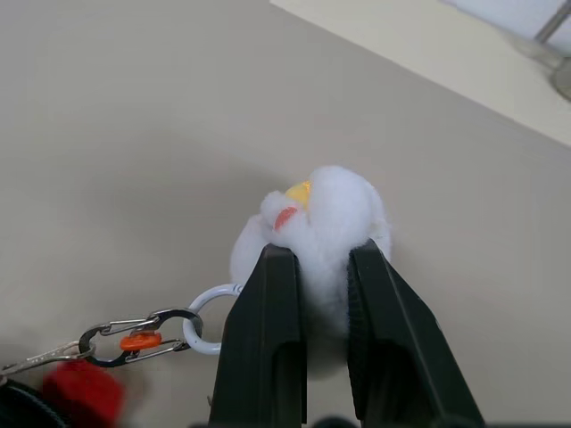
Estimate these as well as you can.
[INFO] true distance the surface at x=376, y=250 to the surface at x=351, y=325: 1.7 cm
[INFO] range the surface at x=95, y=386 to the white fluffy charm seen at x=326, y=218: 9.8 cm
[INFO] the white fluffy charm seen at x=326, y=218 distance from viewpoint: 8.0 cm
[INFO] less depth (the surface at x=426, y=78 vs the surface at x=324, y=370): the surface at x=324, y=370
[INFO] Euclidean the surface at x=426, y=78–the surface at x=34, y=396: 31.8 cm
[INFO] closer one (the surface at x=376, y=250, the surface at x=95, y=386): the surface at x=376, y=250
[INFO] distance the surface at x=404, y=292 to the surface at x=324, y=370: 2.8 cm
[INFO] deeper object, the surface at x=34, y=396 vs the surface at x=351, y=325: the surface at x=34, y=396
